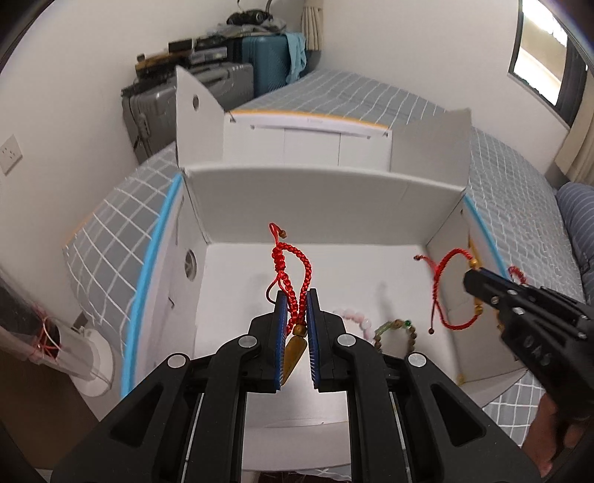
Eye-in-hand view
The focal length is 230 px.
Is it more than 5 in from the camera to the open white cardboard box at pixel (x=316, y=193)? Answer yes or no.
Yes

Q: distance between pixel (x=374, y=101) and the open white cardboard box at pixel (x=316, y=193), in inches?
About 32.3 in

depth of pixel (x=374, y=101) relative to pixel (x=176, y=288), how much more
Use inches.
About 23.0 in

